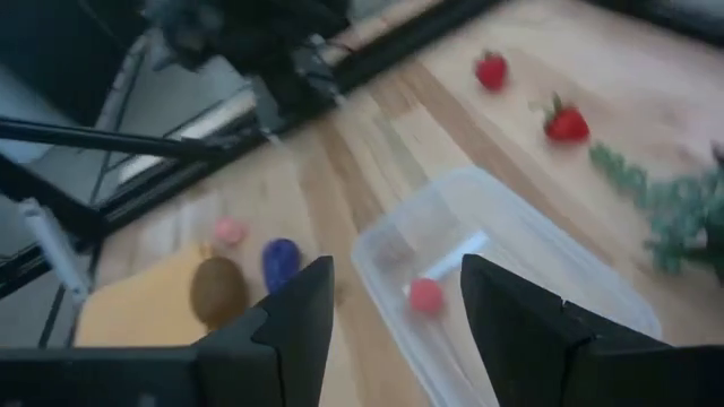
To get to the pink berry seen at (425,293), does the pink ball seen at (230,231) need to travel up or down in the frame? down
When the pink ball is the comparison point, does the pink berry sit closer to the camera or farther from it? closer
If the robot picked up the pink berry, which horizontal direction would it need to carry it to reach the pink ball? left
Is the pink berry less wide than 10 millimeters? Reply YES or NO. NO
